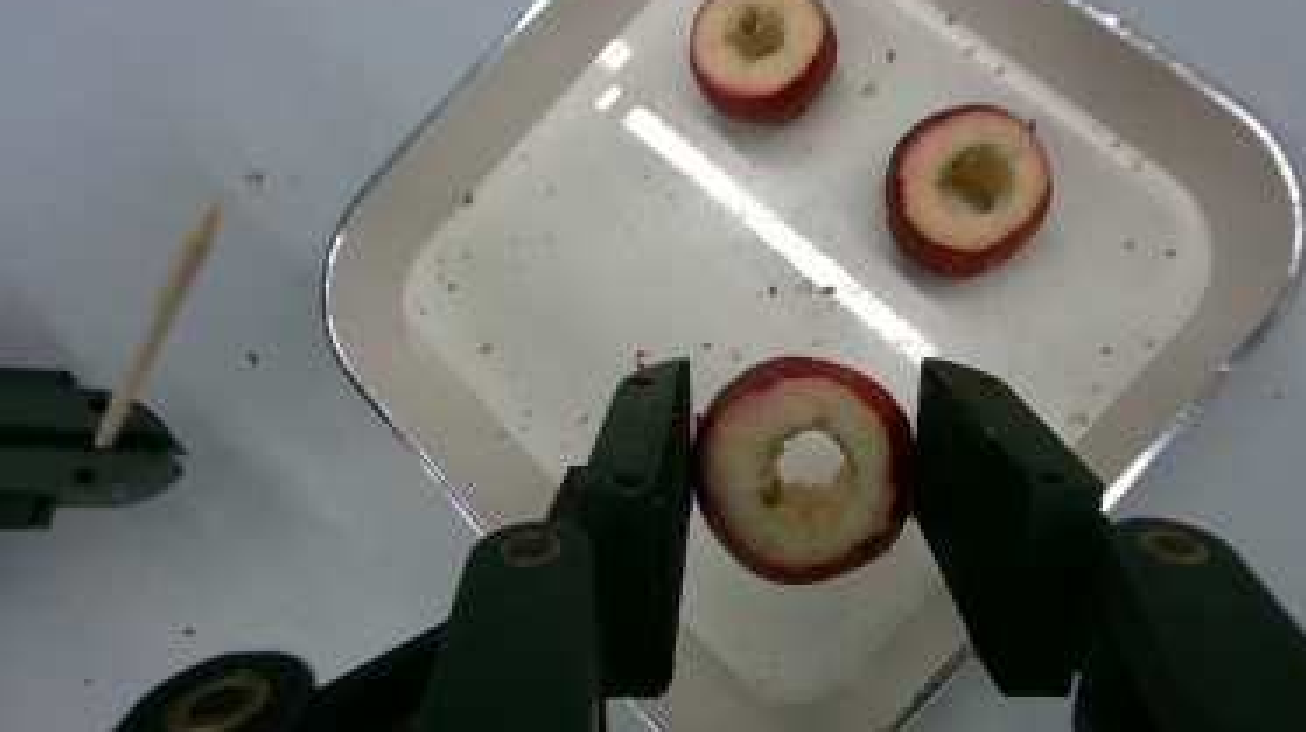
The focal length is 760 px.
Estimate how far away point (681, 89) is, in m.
0.171
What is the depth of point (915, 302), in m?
0.153
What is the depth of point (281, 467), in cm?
17.8
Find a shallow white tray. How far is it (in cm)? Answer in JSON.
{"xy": [596, 232], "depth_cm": 16.9}
